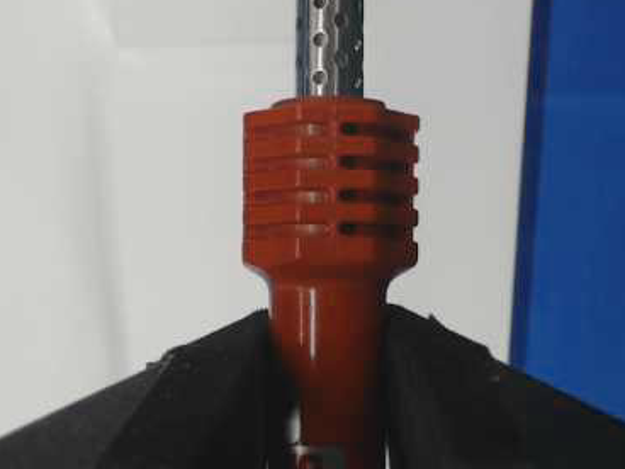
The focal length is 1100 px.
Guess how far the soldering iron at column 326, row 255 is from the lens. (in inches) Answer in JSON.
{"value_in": 5.6}
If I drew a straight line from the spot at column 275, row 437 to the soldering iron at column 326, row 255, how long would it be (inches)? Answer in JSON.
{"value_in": 1.0}
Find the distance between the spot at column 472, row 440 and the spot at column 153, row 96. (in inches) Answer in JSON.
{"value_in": 10.4}
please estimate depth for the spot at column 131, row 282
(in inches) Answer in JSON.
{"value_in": 14.0}
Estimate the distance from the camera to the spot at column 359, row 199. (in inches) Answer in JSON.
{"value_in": 5.8}
